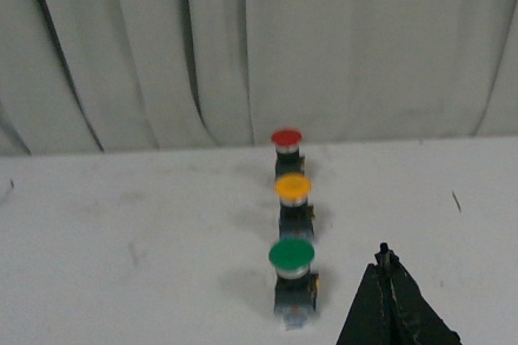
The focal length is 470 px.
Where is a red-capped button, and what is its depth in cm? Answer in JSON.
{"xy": [290, 137], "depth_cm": 57.5}
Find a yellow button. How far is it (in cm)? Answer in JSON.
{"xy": [292, 187], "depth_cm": 47.5}
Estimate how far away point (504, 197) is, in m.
0.58
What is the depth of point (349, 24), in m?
0.59
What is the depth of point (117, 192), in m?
0.61
